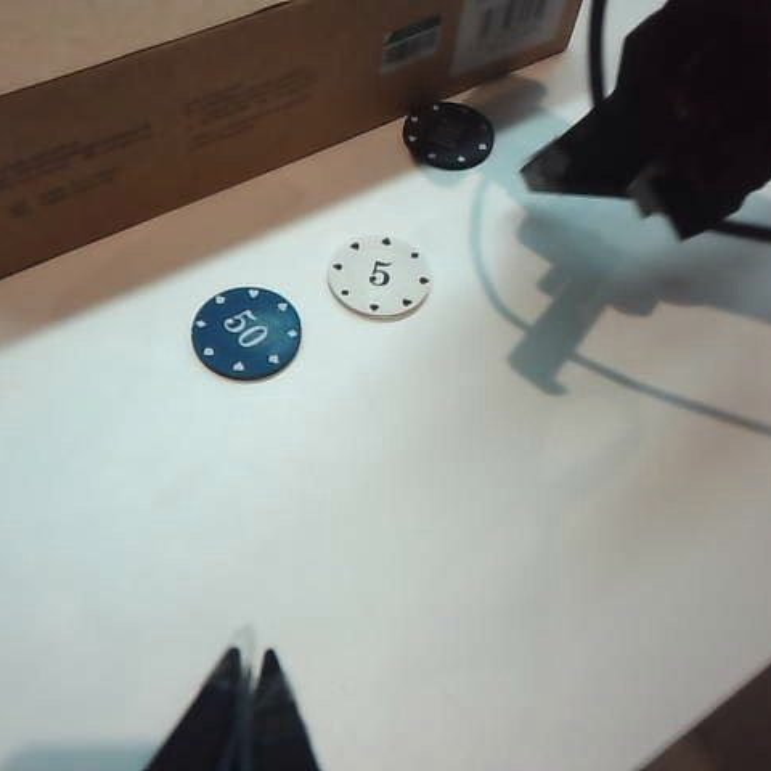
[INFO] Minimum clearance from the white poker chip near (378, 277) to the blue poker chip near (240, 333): 17 mm
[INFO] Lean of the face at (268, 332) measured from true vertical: 89°
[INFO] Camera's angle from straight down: 32°
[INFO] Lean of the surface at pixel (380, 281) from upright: 89°
